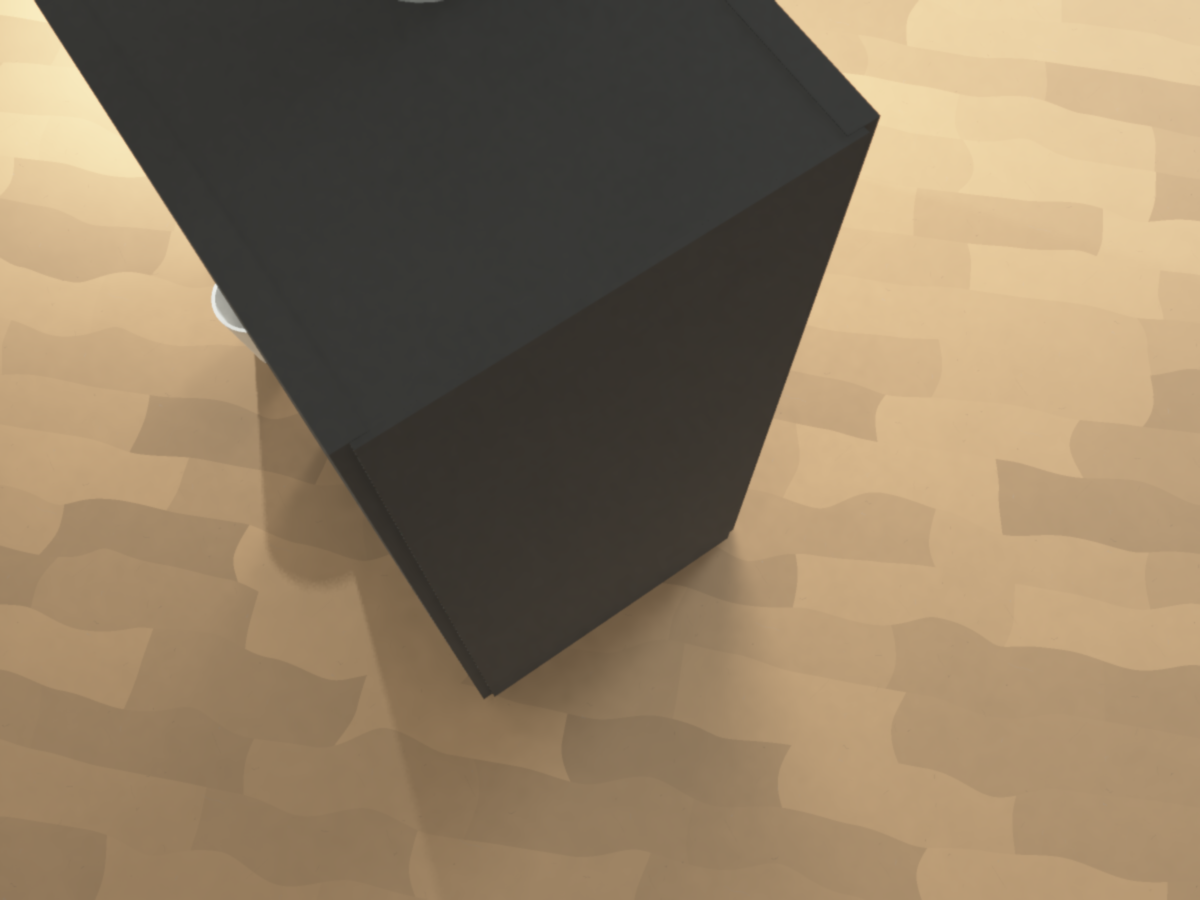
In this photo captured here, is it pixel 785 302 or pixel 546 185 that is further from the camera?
pixel 785 302

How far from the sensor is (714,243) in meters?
0.492

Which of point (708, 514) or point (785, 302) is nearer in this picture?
point (785, 302)

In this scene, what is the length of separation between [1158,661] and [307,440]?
77.7 centimetres

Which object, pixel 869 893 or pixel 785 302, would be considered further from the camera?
pixel 869 893

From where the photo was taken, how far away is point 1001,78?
1235 mm

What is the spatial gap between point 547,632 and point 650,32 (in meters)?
0.530

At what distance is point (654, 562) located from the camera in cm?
95.7

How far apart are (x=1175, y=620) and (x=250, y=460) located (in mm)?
835

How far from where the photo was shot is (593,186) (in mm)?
486

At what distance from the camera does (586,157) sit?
49.1 centimetres

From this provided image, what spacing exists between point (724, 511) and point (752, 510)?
0.122 m

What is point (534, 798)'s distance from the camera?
988 millimetres

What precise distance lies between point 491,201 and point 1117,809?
31.23 inches

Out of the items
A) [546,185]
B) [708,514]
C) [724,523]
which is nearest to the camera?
[546,185]

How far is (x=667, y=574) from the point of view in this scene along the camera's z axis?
103.3 cm

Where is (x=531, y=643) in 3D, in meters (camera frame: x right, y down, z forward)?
(-0.053, 0.151, 0.927)

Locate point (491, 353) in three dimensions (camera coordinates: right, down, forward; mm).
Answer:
(-42, -37, 460)

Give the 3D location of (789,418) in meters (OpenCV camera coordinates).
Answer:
(0.176, -0.029, 1.104)

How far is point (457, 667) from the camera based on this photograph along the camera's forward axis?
102.6cm

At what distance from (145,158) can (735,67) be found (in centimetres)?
24.9

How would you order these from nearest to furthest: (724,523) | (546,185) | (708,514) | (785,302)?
(546,185) → (785,302) → (708,514) → (724,523)

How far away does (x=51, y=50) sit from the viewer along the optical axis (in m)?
1.252
